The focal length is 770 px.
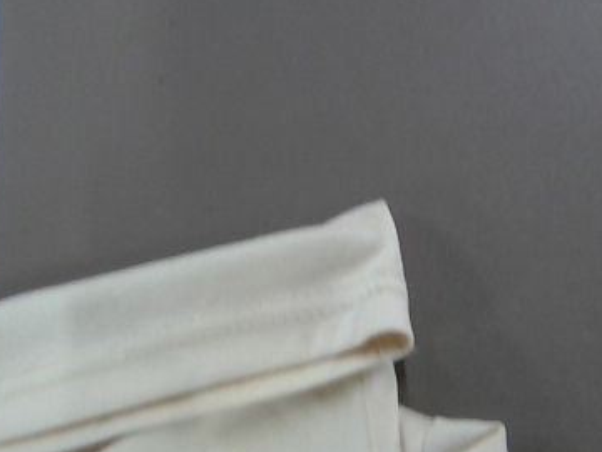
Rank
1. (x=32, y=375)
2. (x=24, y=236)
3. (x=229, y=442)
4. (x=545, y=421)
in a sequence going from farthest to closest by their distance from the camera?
1. (x=24, y=236)
2. (x=32, y=375)
3. (x=229, y=442)
4. (x=545, y=421)

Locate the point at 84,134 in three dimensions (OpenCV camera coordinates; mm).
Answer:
(-78, -33, 282)

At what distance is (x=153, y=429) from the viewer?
0.816 ft

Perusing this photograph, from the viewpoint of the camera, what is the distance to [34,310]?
267mm

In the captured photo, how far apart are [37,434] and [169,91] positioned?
124mm

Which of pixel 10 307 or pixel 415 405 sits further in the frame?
pixel 10 307

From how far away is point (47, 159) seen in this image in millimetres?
285

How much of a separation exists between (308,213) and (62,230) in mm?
92

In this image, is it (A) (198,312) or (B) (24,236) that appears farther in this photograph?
(B) (24,236)

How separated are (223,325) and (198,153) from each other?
6.2 centimetres

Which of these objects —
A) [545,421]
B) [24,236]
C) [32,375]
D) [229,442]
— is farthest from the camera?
[24,236]

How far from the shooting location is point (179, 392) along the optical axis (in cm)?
24.4

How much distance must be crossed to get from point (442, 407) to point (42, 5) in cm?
20.8

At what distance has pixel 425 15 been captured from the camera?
0.250 meters

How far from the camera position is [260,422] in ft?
0.781

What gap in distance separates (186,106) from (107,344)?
0.085 m

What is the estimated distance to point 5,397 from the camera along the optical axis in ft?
0.862

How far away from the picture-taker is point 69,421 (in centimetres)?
25.3

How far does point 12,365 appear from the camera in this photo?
0.265 metres

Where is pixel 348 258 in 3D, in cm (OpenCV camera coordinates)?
(1.5, 1.0, 23.7)

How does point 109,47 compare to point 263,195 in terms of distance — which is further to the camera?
point 109,47

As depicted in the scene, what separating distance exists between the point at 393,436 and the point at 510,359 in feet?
0.134

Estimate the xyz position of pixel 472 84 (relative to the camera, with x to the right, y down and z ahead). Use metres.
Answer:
(0.054, -0.044, 0.241)
